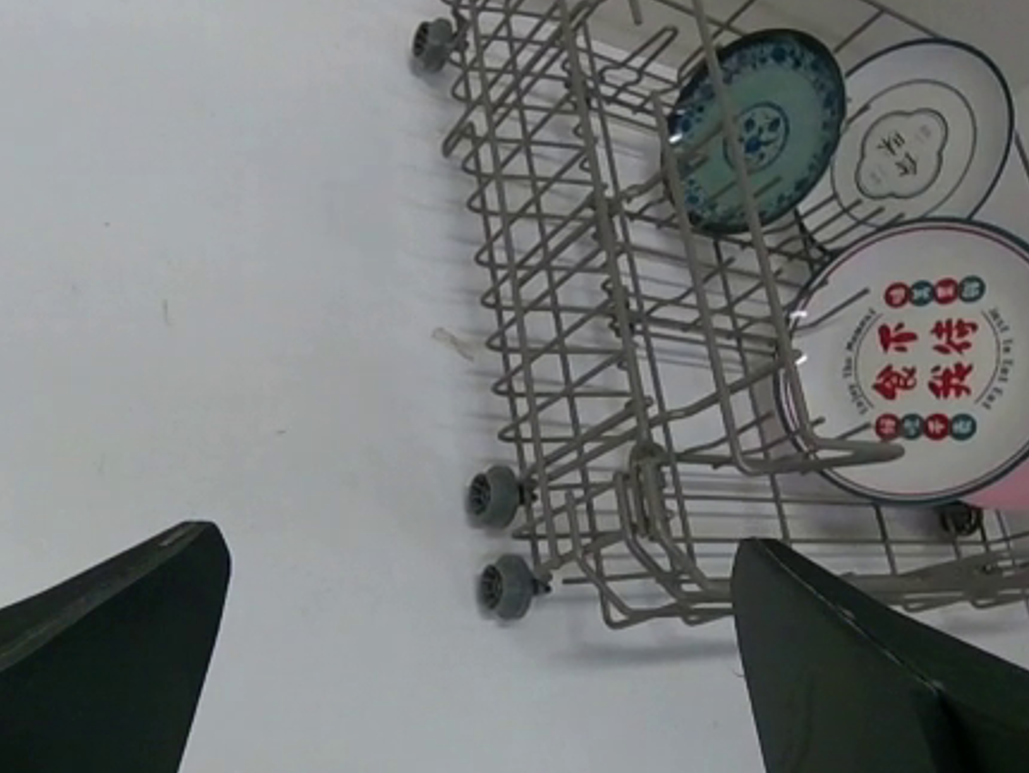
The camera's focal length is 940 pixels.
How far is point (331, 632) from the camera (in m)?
0.48
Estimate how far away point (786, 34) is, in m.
0.66
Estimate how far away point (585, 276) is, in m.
0.64
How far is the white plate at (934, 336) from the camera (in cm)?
65.1
